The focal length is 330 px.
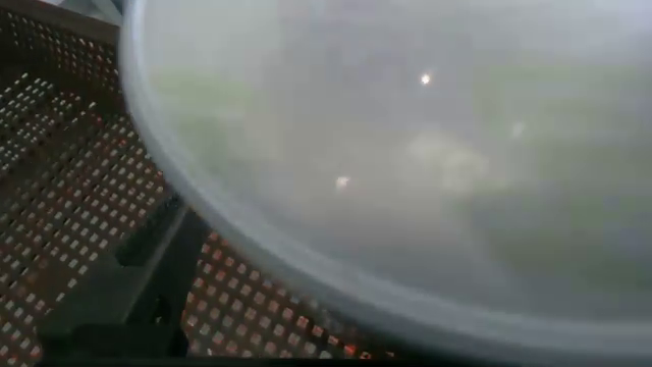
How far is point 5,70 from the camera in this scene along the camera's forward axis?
1.209ft
